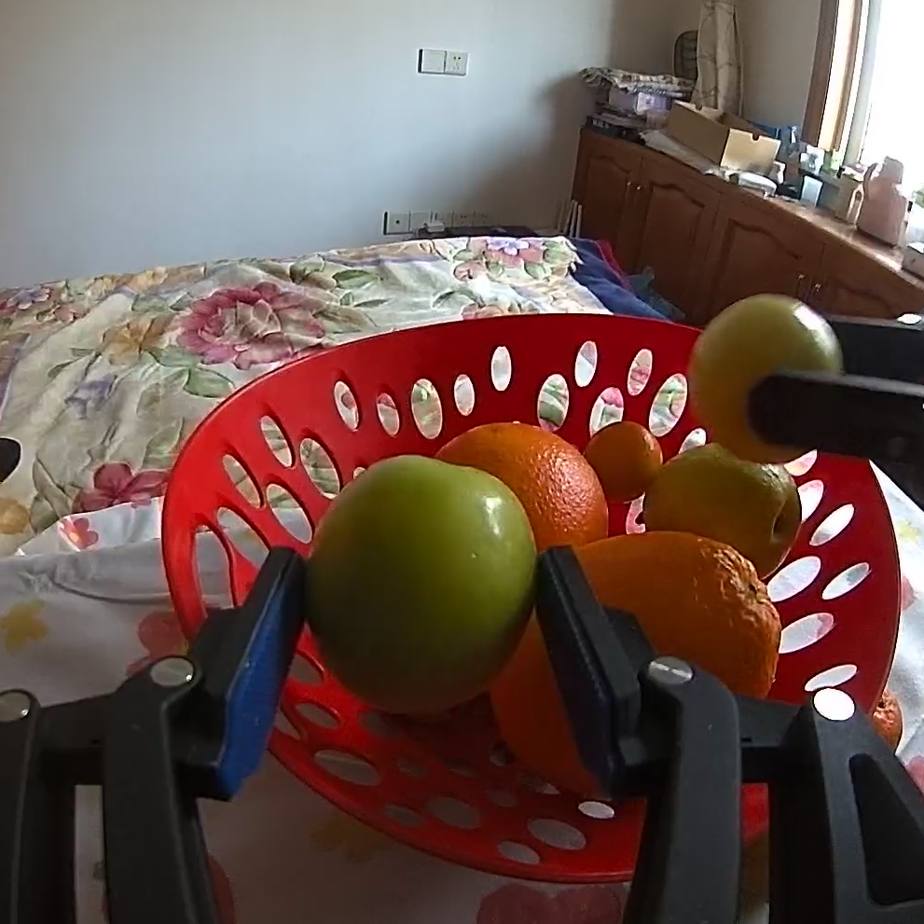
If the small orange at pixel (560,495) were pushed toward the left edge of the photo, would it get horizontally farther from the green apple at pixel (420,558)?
No.
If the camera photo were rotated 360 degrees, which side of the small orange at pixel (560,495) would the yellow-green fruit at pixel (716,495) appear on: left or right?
Right.
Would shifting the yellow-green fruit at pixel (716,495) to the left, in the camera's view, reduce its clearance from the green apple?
Yes.
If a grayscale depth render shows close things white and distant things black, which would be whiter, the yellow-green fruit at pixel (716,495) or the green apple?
The green apple.
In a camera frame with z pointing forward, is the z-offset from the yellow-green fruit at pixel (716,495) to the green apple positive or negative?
Negative.
